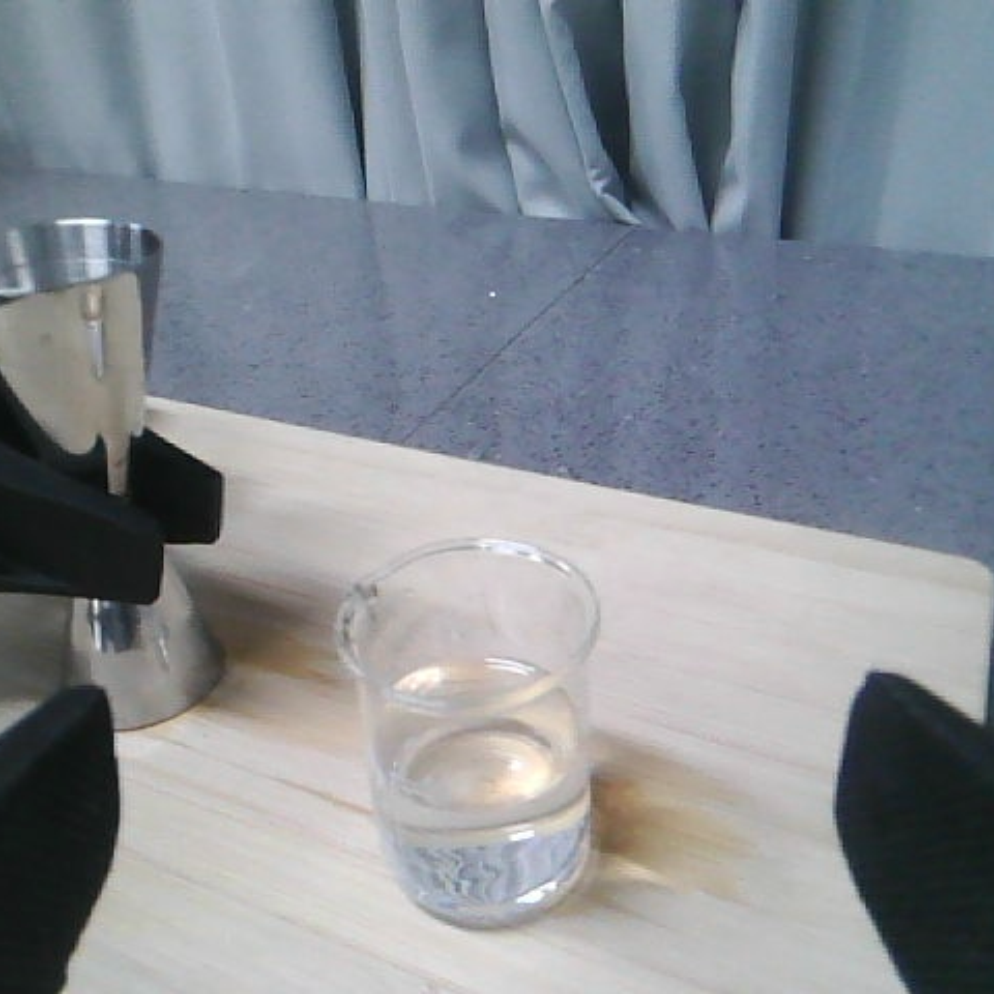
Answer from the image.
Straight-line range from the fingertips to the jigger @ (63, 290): 14 centimeters.
